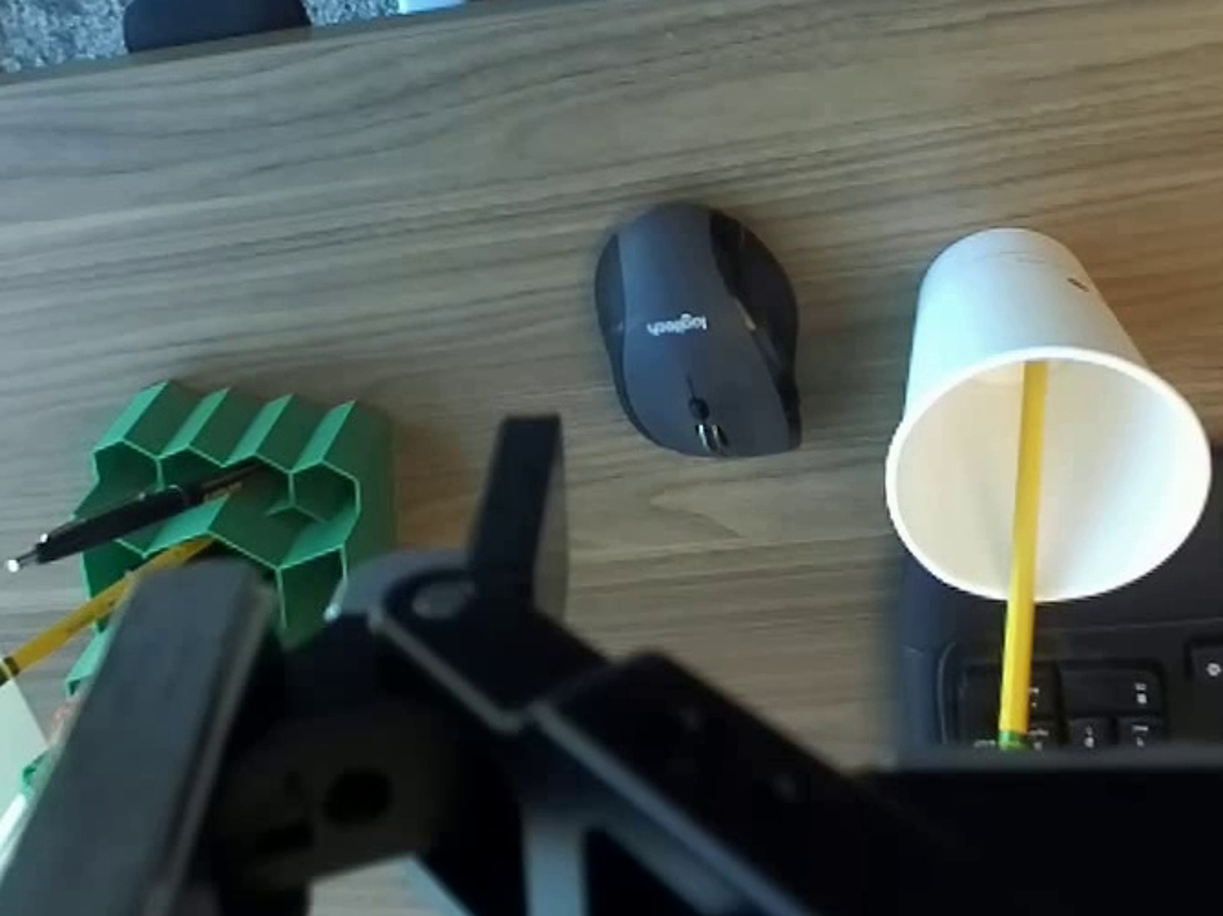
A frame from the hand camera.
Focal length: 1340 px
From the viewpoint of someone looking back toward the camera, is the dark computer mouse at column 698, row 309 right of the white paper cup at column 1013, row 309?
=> yes
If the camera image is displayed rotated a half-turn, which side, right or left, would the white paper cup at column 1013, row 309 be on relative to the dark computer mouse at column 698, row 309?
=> left
